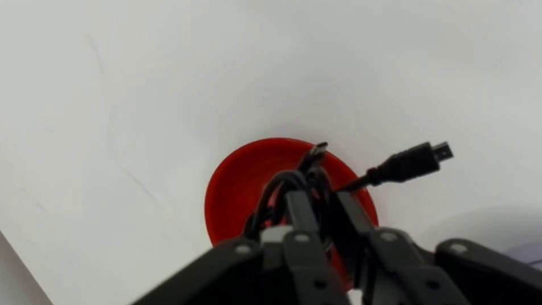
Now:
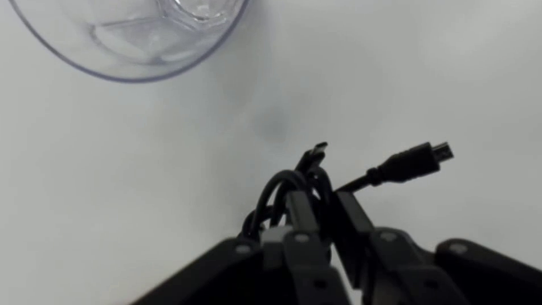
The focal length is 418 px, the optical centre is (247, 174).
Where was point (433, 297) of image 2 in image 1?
on the gripper
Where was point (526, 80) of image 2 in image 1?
out of view
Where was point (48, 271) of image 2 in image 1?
[231, 79]
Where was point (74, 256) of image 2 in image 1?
[260, 69]
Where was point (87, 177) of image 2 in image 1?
out of view
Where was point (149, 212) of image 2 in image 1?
[350, 40]
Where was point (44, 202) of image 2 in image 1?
[255, 9]
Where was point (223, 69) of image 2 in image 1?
out of view
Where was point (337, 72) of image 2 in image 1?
out of view
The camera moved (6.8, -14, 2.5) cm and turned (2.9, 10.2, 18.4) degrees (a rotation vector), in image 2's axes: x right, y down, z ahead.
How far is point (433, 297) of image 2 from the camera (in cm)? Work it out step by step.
Match in image 1: it moves with the camera, so can't triangulate
Depth ~ 9.3 cm
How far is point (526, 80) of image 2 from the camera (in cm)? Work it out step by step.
Match in image 1: out of view, so can't triangulate
Depth ~ 27.6 cm
